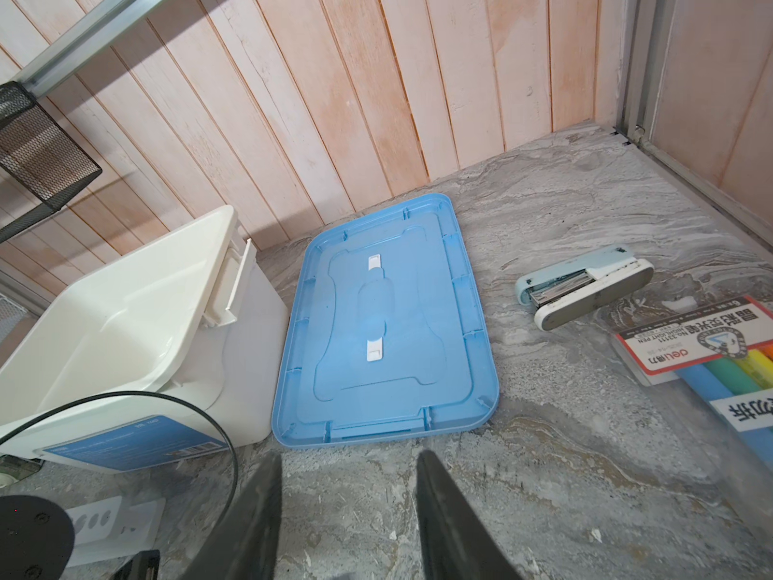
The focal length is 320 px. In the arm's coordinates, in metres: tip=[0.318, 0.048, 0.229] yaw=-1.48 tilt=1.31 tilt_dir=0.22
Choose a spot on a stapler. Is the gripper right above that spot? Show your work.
Stapler: pixel (568, 288)
Where the gripper would land: (477, 573)
Offset right in the image ≈ 0.141 m
Offset up in the image ≈ 0.184 m
Image right, in the arm's axes = (cos(yaw), sin(yaw)) = (cos(-1.48), sin(-1.48)) = (0.091, -0.996)
Image up, in the arm's axes = (-sin(yaw), cos(yaw)) = (0.996, 0.091)
Move = offset right × image right + offset up × image up = 0.141 × (0.091, -0.996) + 0.184 × (0.996, 0.091) = (0.196, -0.124) m
Target = tip + move = (0.318, 0.048) + (0.196, -0.124) = (0.514, -0.076) m
Length of the move = √(0.196² + (-0.124)²) = 0.232 m
Lined up (within 0.02 m)? 0.232 ≥ 0.02, so no
